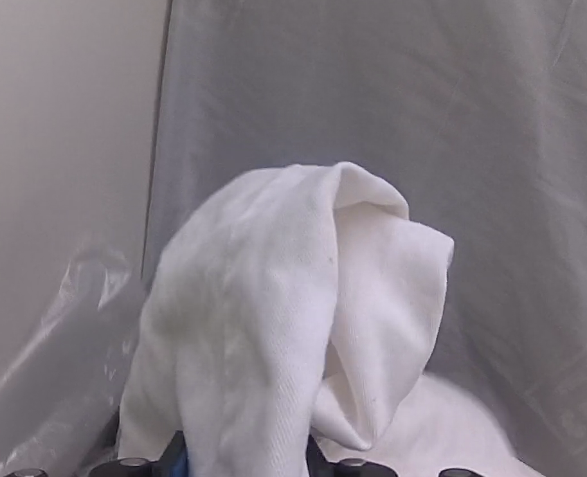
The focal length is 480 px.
Q1. Depth estimate for the spot at pixel (481, 262), please. Report lengths in m. No need to be exact.
A1. 0.38 m.

Q2. How far is the spot at pixel (20, 231) from me, looking through this camera? Report lengths in m. No need to be exact.
A2. 0.32 m.

Q3. Is the spot at pixel (479, 88) nearer the camera than the spot at pixel (238, 161) is?
A3. Yes.

